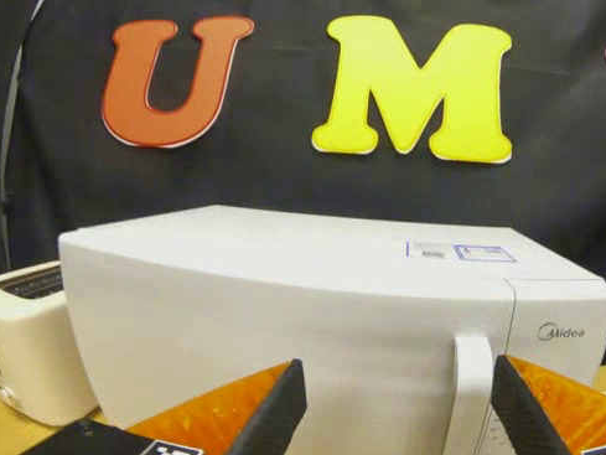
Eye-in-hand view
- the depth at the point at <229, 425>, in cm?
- around 10.8 centimetres
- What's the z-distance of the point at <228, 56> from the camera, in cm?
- around 65.9 centimetres
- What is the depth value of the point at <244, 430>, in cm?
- around 10.5 centimetres
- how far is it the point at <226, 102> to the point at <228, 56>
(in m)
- around 0.100 metres
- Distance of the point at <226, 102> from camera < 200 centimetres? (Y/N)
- Y
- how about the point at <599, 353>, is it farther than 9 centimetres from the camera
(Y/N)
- Y
